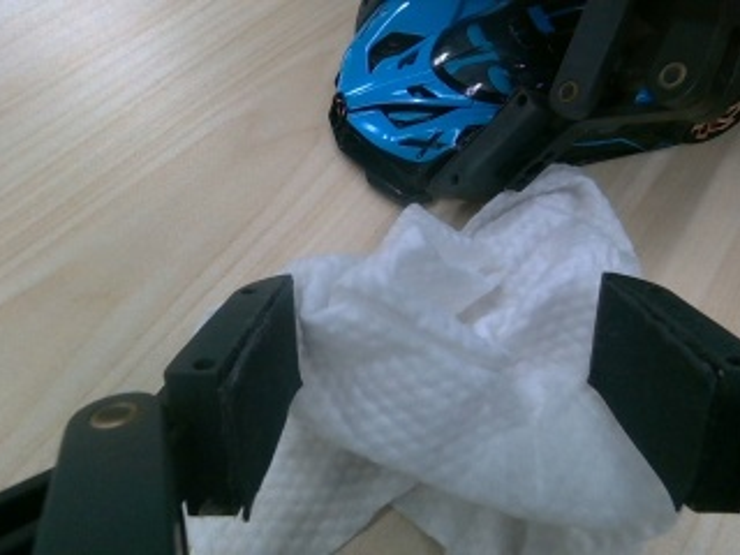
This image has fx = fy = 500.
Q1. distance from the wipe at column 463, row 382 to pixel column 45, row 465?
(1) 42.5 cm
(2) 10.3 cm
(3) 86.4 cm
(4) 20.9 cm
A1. (2) 10.3 cm

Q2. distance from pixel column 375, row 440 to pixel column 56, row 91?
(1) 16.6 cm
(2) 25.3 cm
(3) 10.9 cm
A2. (1) 16.6 cm

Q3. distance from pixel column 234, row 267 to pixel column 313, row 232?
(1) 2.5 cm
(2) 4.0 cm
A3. (1) 2.5 cm

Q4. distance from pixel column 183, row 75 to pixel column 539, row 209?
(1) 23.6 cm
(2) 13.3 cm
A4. (2) 13.3 cm

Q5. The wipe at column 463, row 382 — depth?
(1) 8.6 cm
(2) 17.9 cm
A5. (1) 8.6 cm

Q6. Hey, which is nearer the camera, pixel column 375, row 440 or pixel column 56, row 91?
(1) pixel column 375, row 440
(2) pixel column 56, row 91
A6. (1) pixel column 375, row 440

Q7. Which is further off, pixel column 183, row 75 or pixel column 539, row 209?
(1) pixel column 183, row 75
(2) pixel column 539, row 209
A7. (1) pixel column 183, row 75

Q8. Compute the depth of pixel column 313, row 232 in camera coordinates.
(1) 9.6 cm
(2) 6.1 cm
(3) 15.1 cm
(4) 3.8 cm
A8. (3) 15.1 cm

